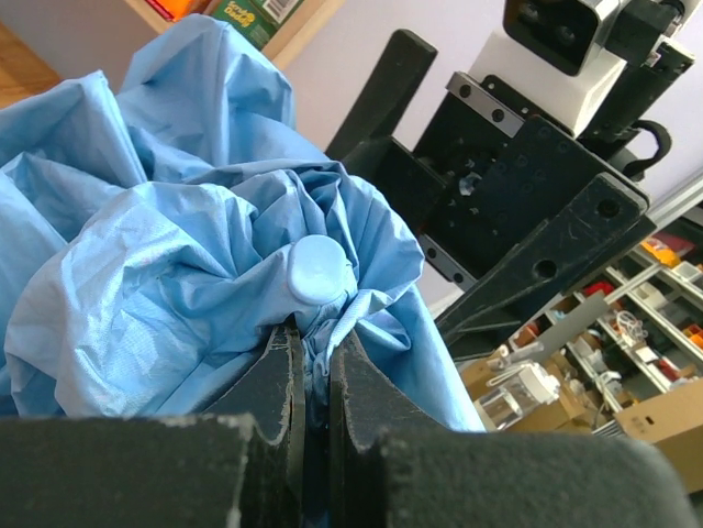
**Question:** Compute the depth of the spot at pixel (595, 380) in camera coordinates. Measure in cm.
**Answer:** 409.3

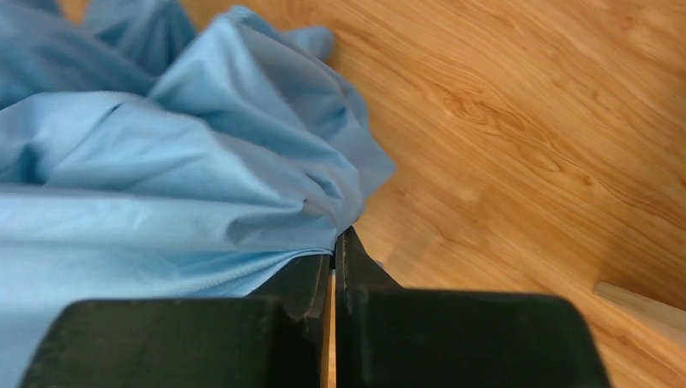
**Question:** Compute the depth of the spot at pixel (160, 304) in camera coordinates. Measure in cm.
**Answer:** 3.4

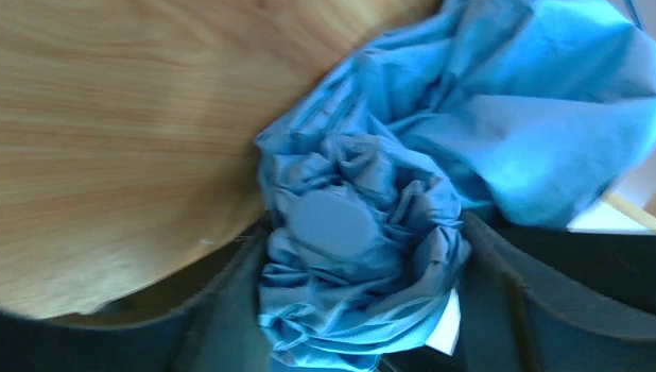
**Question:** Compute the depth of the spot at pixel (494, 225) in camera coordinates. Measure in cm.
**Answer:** 15.9

